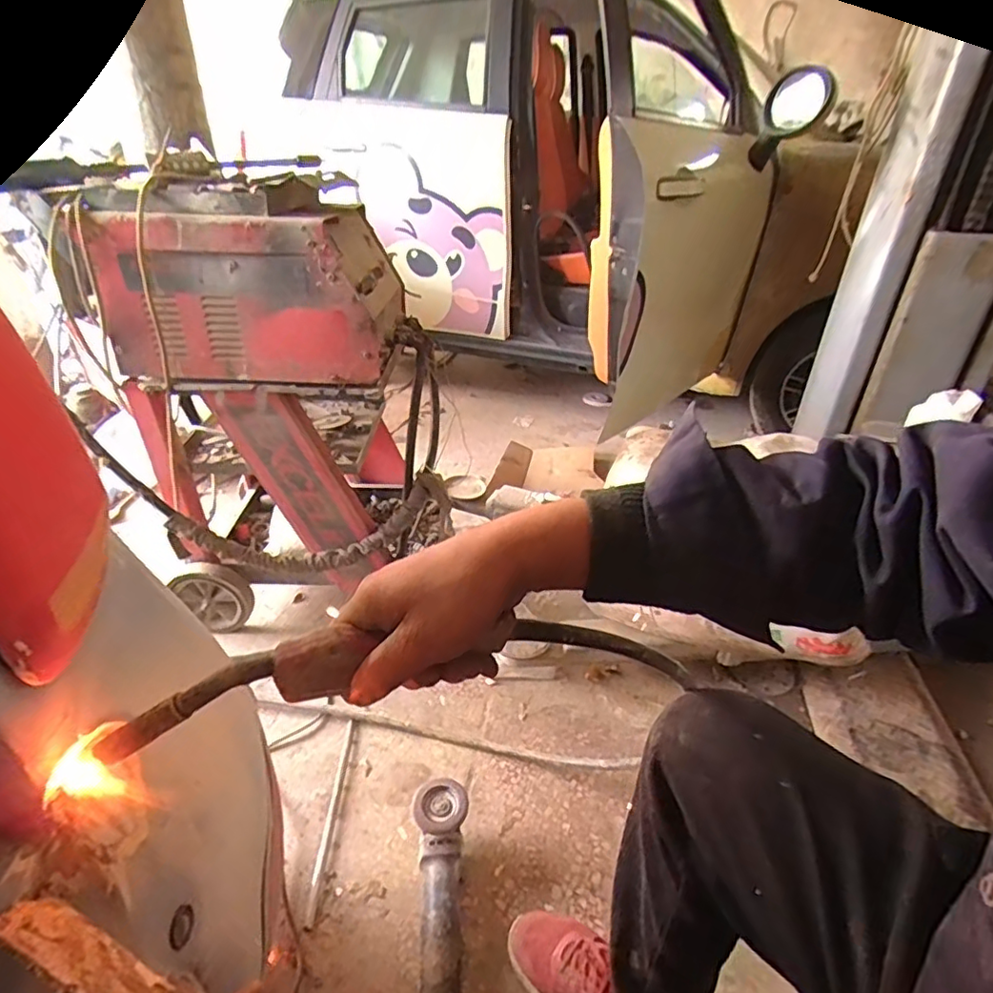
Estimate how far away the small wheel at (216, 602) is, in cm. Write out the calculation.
Opposite edges: (183, 565), (244, 627)
Actual size ≈ 19.0 cm
Size in the image = √((244 - 183)² + (627 - 565)²) = 87 px
Focal length ≈ 590 px
Depth = focal length × actual size / size in the image = 590 × 19.0 / 87 = 128.9 cm
